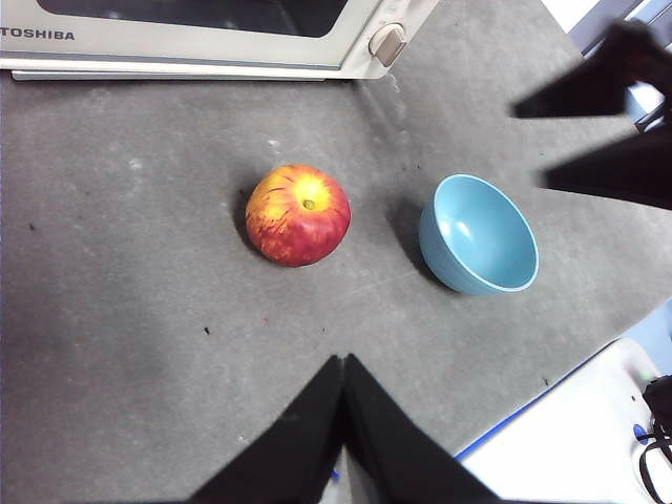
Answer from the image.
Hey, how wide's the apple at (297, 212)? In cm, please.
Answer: My estimate is 7.1 cm.
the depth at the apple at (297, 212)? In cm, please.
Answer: Close to 32.5 cm.
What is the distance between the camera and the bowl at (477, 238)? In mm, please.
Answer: About 488 mm.
